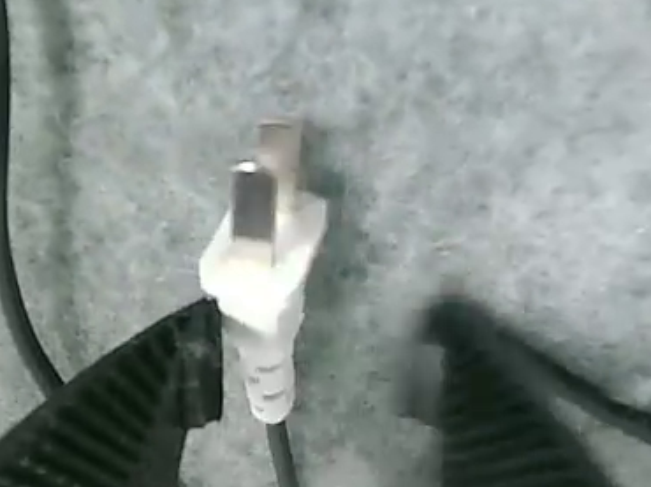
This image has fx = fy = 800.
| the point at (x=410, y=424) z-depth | 153 mm |
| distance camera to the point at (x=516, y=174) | 123 mm |
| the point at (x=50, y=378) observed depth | 153 mm |
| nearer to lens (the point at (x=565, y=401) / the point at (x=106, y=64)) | The point at (x=106, y=64) |
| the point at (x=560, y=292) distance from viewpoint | 133 mm |
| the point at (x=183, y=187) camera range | 130 mm |
